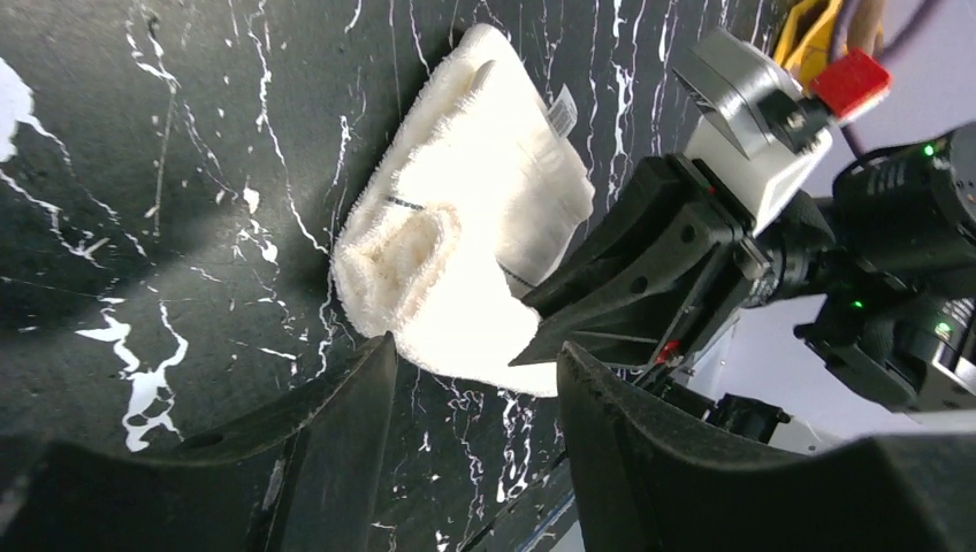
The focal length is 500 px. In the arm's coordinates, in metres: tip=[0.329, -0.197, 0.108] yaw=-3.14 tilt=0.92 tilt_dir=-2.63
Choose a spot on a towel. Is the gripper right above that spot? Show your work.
Towel: at (460, 220)
Going straight down, the gripper lands at: (308, 260)
Gap right in the picture ~ 0.055 m
Gap up in the picture ~ 0.010 m
Picture right, in the arm's axes = (cos(yaw), sin(yaw)) = (cos(-3.14), sin(-3.14)) = (-1.000, -0.002)
Picture up, in the arm's axes = (-sin(yaw), cos(yaw)) = (0.002, -1.000)
Move = gap right * picture right + gap up * picture up = 0.055 * (-1.000, -0.002) + 0.010 * (0.002, -1.000) = (-0.055, -0.010) m
New position = tip + move = (0.329, -0.197) + (-0.055, -0.010) = (0.274, -0.207) m
Distance to move = sqrt((-0.055)**2 + (-0.010)**2) = 0.056 m
Lined up (within 0.02 m)? 0.056 >= 0.02, so no
